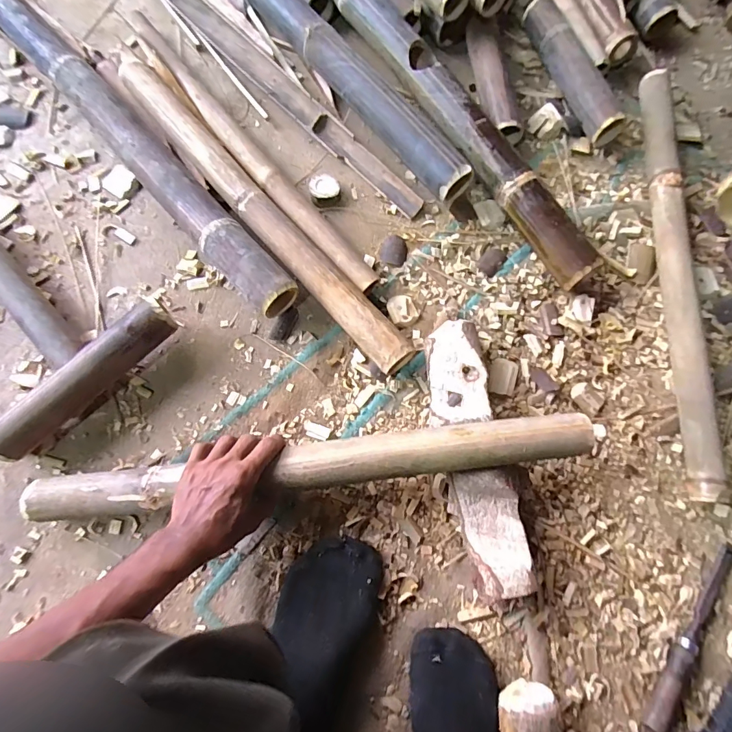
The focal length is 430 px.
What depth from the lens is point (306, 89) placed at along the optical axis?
72.5 cm

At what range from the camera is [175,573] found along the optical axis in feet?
1.36

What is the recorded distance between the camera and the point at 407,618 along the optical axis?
1.705ft

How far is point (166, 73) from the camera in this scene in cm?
69.3

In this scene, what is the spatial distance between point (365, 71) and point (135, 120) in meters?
0.36

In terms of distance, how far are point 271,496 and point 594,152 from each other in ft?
2.39

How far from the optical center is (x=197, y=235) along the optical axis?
1.919 feet

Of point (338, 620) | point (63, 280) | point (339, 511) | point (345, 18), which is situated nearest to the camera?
point (338, 620)

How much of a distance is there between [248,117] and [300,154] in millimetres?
117

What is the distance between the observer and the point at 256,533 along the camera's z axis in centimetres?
53.4

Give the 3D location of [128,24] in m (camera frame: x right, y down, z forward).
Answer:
(-0.390, -0.560, 0.704)

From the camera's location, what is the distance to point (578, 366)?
605mm

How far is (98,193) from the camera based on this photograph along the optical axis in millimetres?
672

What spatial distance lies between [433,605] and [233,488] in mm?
285

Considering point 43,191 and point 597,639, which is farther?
point 43,191

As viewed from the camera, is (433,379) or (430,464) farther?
(433,379)

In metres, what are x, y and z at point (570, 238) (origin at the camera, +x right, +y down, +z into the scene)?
(0.279, -0.174, 0.586)

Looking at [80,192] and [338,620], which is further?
[80,192]

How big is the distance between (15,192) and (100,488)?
1.647 ft

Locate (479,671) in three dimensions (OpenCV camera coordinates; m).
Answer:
(0.129, 0.348, 0.487)

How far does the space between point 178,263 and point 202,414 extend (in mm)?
236

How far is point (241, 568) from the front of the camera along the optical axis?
52.4cm

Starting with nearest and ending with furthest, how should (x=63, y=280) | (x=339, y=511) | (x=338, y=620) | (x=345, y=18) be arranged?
(x=338, y=620)
(x=339, y=511)
(x=63, y=280)
(x=345, y=18)
